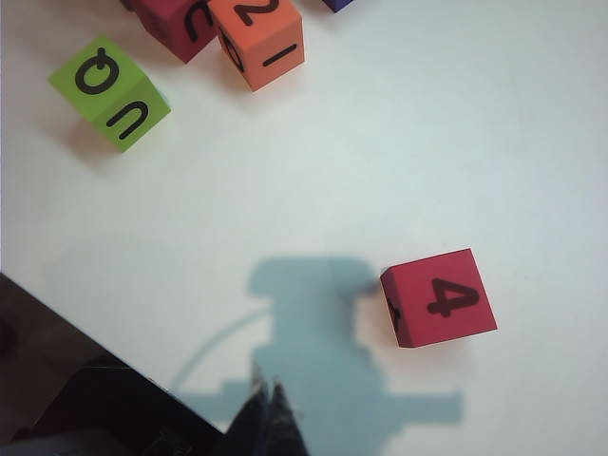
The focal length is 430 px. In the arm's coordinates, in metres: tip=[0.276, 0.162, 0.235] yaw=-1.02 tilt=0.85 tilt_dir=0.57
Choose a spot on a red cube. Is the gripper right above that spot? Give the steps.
Red cube: pixel (438, 303)
Where the gripper would land: (305, 372)
Gap right in the image ≈ 0.081 m
Gap up in the image ≈ 0.042 m
Image right, in the arm's axes = (cos(yaw), sin(yaw)) = (cos(-1.02), sin(-1.02)) = (0.523, -0.852)
Image up, in the arm's axes = (-sin(yaw), cos(yaw)) = (0.852, 0.523)
Move = gap right × image right + gap up × image up = 0.081 × (0.523, -0.852) + 0.042 × (0.852, 0.523) = (0.078, -0.047) m
New position = tip + move = (0.276, 0.162) + (0.078, -0.047) = (0.354, 0.115) m
Length of the move = √(0.078² + (-0.047)²) = 0.091 m
Lined up (within 0.02 m)? 0.091 ≥ 0.02, so no
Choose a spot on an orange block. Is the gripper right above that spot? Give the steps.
Orange block: pixel (260, 35)
Where the gripper would land: (305, 372)
Gap right in the image ≈ -0.034 m
Gap up in the image ≈ 0.225 m
Image right, in the arm's axes = (cos(yaw), sin(yaw)) = (cos(-1.02), sin(-1.02)) = (0.523, -0.852)
Image up, in the arm's axes = (-sin(yaw), cos(yaw)) = (0.852, 0.523)
Move = gap right × image right + gap up × image up = -0.034 × (0.523, -0.852) + 0.225 × (0.852, 0.523) = (0.174, 0.147) m
New position = tip + move = (0.276, 0.162) + (0.174, 0.147) = (0.450, 0.309) m
Length of the move = √(0.174² + 0.147²) = 0.228 m
Lined up (within 0.02 m)? 0.228 ≥ 0.02, so no
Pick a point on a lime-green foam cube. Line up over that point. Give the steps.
Lime-green foam cube: pixel (104, 85)
Where the gripper would land: (305, 372)
Gap right in the image ≈ -0.141 m
Gap up in the image ≈ 0.187 m
Image right, in the arm's axes = (cos(yaw), sin(yaw)) = (cos(-1.02), sin(-1.02)) = (0.523, -0.852)
Image up, in the arm's axes = (-sin(yaw), cos(yaw)) = (0.852, 0.523)
Move = gap right × image right + gap up × image up = -0.141 × (0.523, -0.852) + 0.187 × (0.852, 0.523) = (0.086, 0.218) m
New position = tip + move = (0.276, 0.162) + (0.086, 0.218) = (0.362, 0.380) m
Length of the move = √(0.086² + 0.218²) = 0.234 m
Lined up to begin with (within 0.02 m)? 0.234 ≥ 0.02, so no
